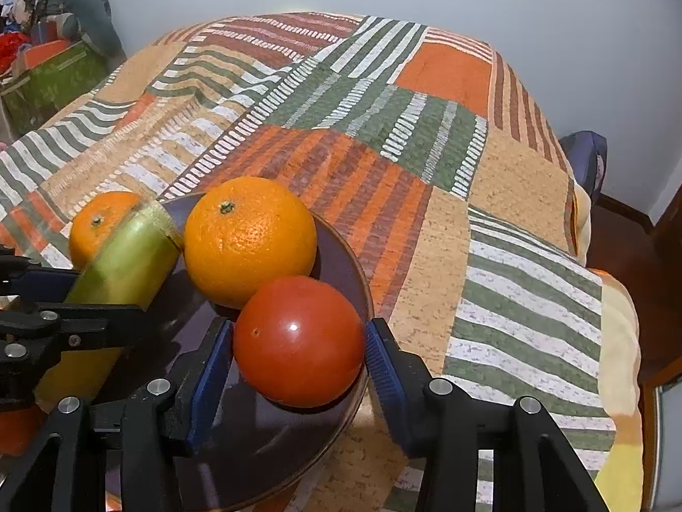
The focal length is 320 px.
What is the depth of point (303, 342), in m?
0.09
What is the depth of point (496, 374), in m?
0.12
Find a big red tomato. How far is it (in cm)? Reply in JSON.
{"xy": [299, 341], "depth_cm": 9.1}
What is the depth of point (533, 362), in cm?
12.9
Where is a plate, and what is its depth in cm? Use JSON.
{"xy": [261, 447], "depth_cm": 10.7}
